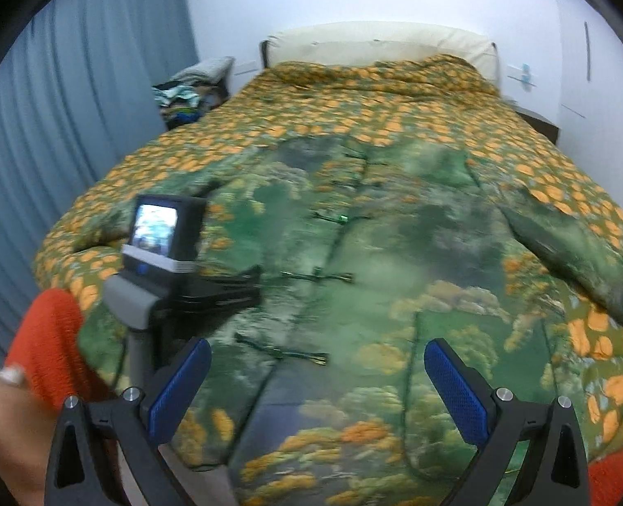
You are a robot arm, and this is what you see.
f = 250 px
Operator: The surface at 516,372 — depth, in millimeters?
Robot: Roughly 136 mm.
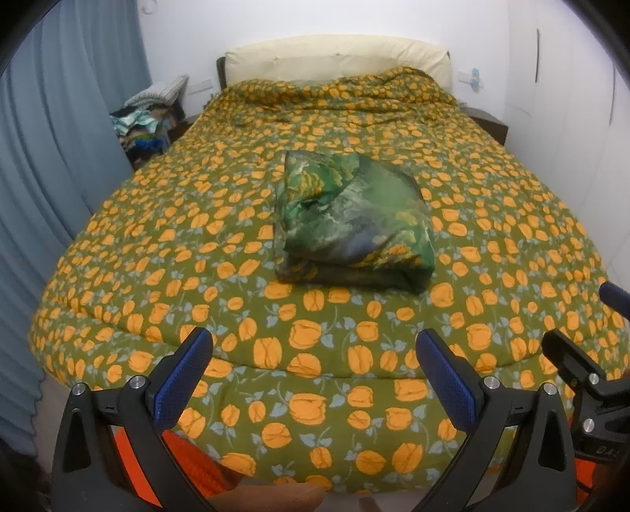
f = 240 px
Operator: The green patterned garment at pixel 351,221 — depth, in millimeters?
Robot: Roughly 384 mm.
